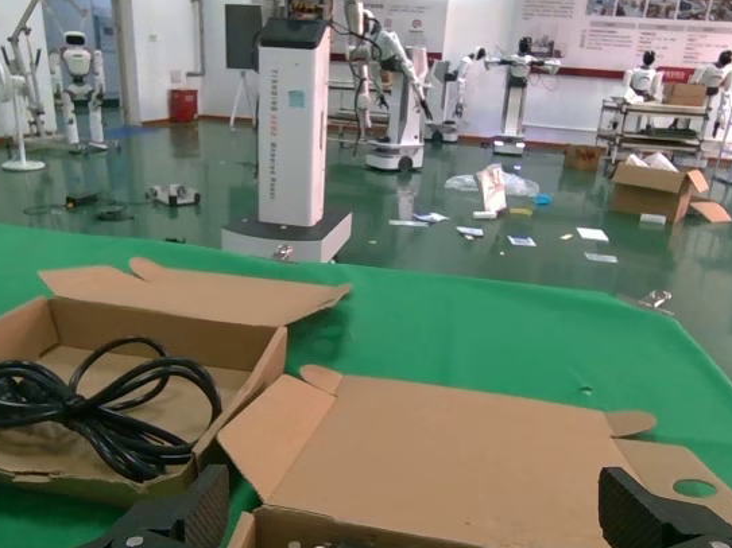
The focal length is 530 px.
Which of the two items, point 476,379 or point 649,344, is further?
point 649,344

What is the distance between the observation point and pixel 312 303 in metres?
0.590

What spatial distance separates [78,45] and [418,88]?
11.907ft

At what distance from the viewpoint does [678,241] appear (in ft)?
12.099

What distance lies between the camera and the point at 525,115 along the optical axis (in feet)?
20.552

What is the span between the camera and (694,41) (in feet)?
18.651

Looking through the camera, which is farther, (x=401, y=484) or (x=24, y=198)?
(x=24, y=198)

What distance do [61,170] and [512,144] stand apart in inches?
186.61

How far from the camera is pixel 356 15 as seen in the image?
405.4 cm

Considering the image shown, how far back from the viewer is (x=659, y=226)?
159.06 inches

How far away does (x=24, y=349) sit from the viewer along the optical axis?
0.497 meters

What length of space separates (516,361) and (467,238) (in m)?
2.975

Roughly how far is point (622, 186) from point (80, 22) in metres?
5.907

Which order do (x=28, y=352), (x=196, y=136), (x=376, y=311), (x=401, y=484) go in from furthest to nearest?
(x=196, y=136) → (x=376, y=311) → (x=28, y=352) → (x=401, y=484)

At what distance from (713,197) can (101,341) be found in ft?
18.900

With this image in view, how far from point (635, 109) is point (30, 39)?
237.67 inches

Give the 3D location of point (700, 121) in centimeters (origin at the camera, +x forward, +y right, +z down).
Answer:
(509.3, 331.1, -150.8)

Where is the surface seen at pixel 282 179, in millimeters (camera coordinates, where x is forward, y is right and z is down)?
(2623, -414, -469)

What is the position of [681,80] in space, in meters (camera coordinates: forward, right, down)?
(5.843, 3.591, -2.209)

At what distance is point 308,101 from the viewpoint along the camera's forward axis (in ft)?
7.909

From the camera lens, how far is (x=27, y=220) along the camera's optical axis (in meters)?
3.582

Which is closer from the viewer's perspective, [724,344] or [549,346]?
[549,346]

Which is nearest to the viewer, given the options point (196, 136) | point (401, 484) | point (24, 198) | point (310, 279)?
point (401, 484)
